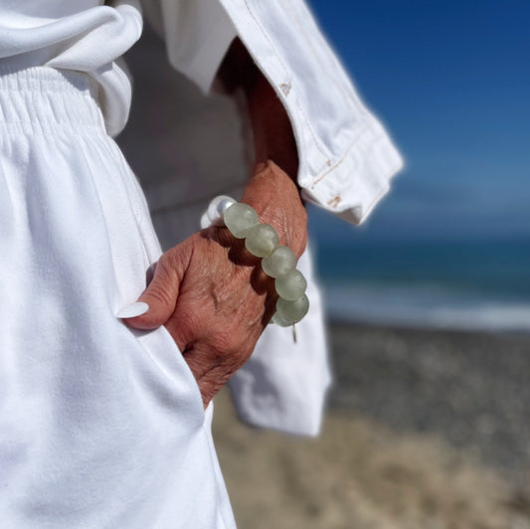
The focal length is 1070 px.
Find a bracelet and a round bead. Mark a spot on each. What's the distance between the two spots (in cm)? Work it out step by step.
Bracelet: at (267, 253), depth ≈ 55.5 cm
Round bead: at (279, 262), depth ≈ 55.5 cm
Gap in the image plane ≈ 0.8 cm
Depth gap = 55.5 − 55.5 = 0.0 cm
Distance = √(gap in the image plane² + depth gap²) = √(0.8² + 0.0²) = 0.8 cm
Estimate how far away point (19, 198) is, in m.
0.516
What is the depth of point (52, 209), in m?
0.510
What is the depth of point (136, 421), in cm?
50.9
